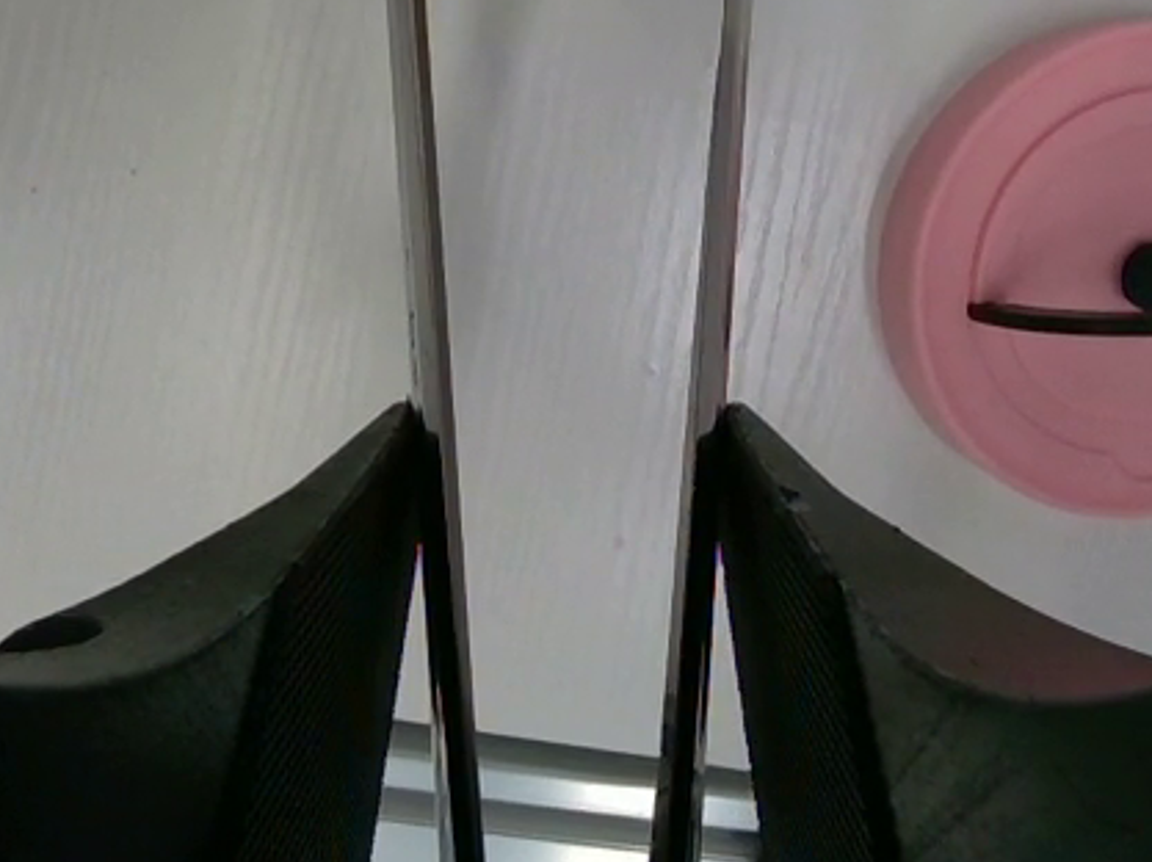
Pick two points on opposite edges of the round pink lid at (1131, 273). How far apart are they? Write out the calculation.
Real span ≈ 12.0 cm
Edge pixels: (1131, 23), (1131, 512)
Apparent span = 512 - 23 = 489 px
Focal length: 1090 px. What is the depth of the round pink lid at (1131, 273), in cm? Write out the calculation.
Depth = focal length × real span / apparent span = 1090 × 12.0 / 489 = 26.7 cm
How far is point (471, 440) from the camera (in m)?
0.267
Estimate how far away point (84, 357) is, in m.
0.254
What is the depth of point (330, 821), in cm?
9.6
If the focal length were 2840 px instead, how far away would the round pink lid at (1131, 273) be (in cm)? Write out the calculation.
Depth = focal length × real span / apparent span = 2840 × 12.0 / 489 = 69.7 cm
